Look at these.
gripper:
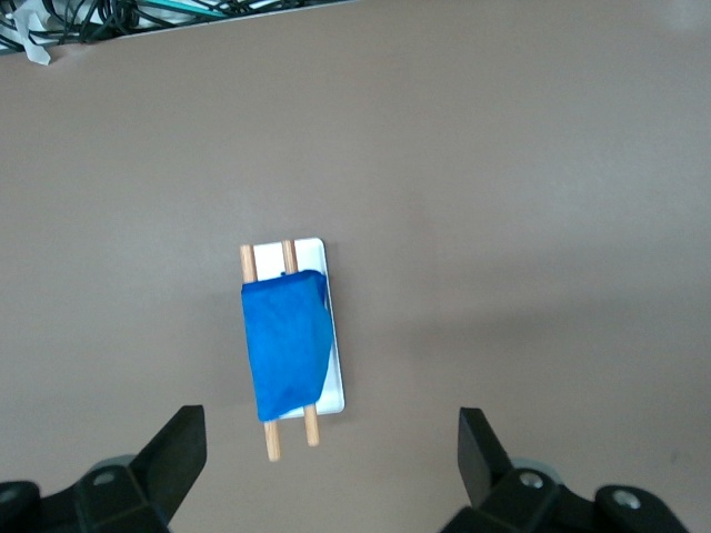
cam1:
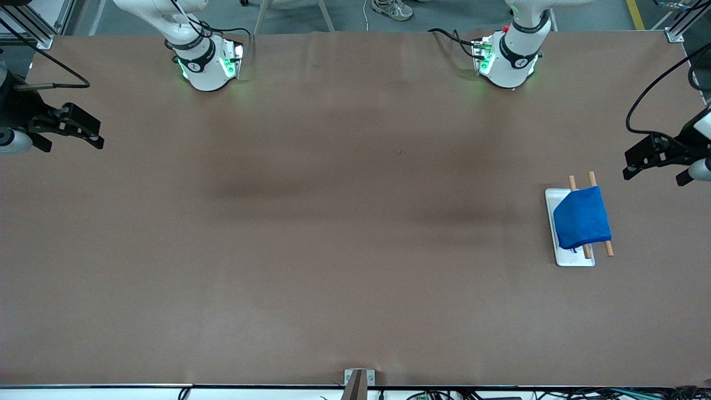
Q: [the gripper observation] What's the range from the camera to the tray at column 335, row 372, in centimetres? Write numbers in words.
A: Fifty-nine centimetres
